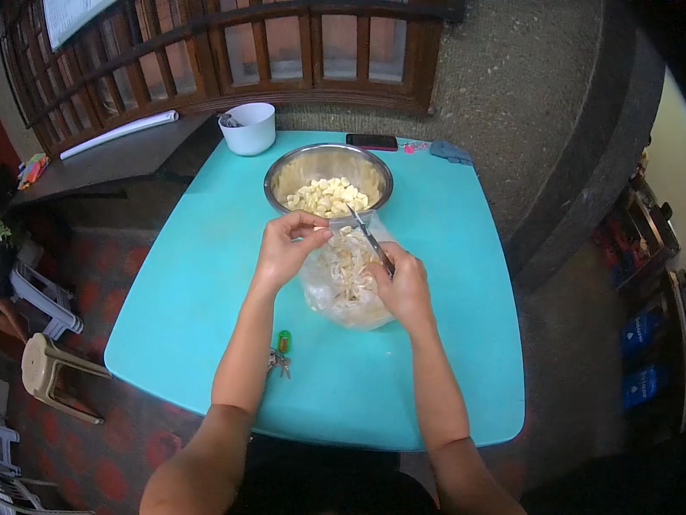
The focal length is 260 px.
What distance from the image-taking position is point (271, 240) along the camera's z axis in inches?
12.67

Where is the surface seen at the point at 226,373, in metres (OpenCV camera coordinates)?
(-0.154, 0.157, 0.304)

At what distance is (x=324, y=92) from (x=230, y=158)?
383 mm

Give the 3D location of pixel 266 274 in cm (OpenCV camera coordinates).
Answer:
(-9.2, 2.1, 30.9)

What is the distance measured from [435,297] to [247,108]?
77.9 cm

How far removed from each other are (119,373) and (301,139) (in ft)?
2.792

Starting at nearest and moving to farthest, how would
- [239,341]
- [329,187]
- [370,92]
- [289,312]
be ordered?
[239,341] < [289,312] < [329,187] < [370,92]

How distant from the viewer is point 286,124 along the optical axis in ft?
2.822

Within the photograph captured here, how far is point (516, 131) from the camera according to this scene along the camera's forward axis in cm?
73.2

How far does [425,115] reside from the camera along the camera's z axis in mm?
775

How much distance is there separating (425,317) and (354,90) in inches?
28.95

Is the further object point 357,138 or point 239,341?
point 357,138

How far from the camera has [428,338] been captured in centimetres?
30.5

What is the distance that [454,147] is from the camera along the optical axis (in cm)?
80.2

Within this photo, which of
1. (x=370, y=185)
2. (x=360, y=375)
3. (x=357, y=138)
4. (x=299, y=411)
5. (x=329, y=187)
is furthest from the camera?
(x=357, y=138)

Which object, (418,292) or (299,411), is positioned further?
(299,411)

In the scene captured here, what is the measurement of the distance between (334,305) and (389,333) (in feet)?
0.401

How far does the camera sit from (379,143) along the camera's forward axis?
31.33 inches

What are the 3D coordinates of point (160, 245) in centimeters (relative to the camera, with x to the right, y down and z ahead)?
(-46.2, -3.5, 55.6)

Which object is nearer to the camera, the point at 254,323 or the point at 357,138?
the point at 254,323

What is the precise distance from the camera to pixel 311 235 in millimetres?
344

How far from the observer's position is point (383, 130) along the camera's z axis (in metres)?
0.843

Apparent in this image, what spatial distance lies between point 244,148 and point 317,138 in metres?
0.246
